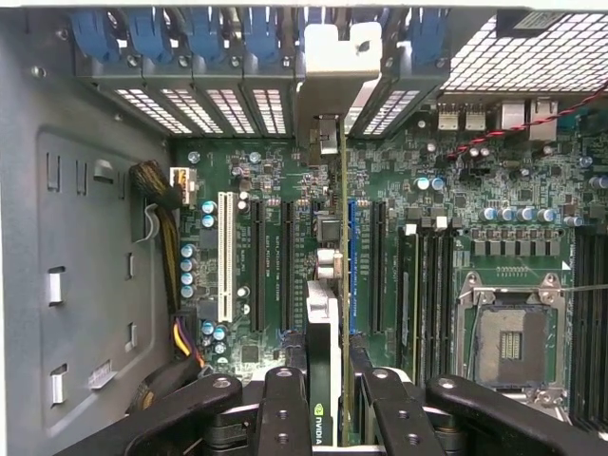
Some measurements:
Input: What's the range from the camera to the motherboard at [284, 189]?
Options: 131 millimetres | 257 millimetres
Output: 257 millimetres
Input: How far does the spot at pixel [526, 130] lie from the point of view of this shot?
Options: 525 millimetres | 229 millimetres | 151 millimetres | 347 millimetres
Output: 229 millimetres
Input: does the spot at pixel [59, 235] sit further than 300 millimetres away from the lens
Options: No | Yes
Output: No
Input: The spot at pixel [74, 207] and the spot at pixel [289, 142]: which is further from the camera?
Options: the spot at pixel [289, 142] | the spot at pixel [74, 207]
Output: the spot at pixel [289, 142]
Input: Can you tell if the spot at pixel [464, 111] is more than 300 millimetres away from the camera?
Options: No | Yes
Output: No
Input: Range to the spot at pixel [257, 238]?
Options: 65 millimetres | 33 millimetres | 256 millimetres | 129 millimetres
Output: 256 millimetres
